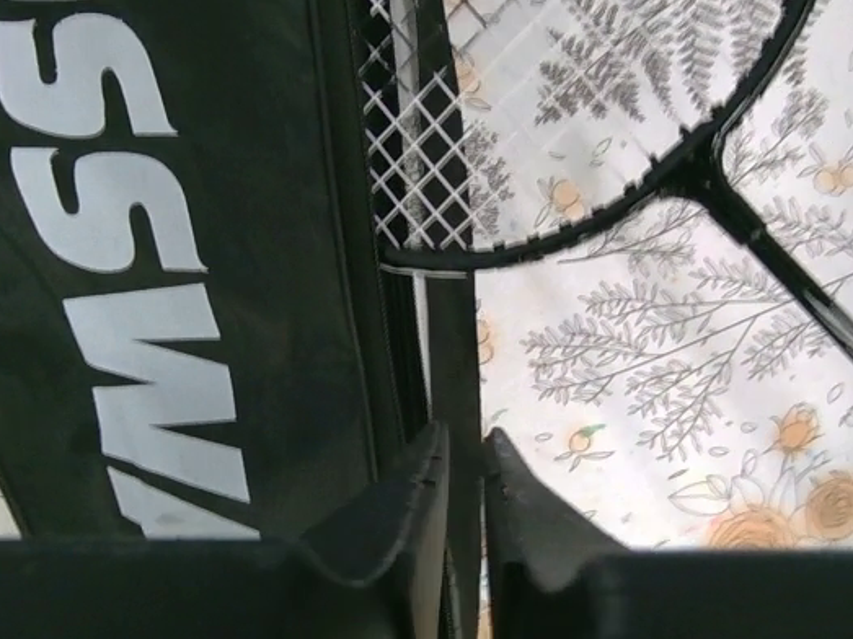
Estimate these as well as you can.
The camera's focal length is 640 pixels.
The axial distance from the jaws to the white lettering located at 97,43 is 10.0 cm.
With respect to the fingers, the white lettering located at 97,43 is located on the left.
